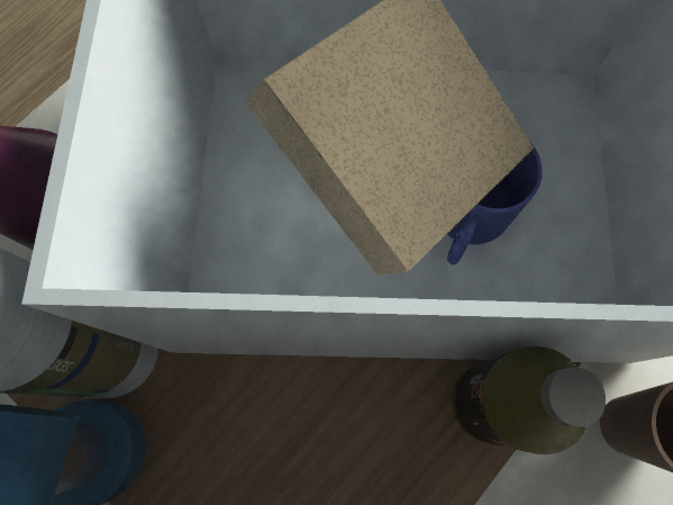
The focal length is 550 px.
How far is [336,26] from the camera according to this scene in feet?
1.641

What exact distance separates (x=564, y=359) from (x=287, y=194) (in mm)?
291

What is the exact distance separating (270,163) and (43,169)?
0.722 feet

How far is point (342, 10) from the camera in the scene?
48.0cm

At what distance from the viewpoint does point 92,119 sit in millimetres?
311

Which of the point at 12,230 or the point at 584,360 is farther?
the point at 584,360

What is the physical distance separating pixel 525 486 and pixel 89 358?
34.5 centimetres

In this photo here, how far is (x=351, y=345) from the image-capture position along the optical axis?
1.291ft

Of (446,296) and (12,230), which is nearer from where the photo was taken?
(12,230)

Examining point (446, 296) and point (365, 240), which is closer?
point (365, 240)

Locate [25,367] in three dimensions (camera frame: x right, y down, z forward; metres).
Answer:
(-0.166, 0.061, 0.310)

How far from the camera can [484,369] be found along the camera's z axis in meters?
0.372

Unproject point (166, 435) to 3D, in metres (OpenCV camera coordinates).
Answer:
(-0.137, 0.149, 0.461)

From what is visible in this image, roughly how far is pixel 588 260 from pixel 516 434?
0.771 ft

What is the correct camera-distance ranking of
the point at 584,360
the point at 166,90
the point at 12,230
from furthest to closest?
the point at 584,360 > the point at 166,90 > the point at 12,230

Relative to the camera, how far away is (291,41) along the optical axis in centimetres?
52.5

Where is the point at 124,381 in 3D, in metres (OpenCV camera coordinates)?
(-0.162, 0.099, 0.438)

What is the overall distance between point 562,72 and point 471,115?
0.774 feet

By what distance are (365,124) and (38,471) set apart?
0.910 feet

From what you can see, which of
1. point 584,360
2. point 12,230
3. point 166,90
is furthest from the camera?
point 584,360

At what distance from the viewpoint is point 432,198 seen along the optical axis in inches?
13.98

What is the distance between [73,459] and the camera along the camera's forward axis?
0.376 metres

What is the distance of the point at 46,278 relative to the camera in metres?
0.273
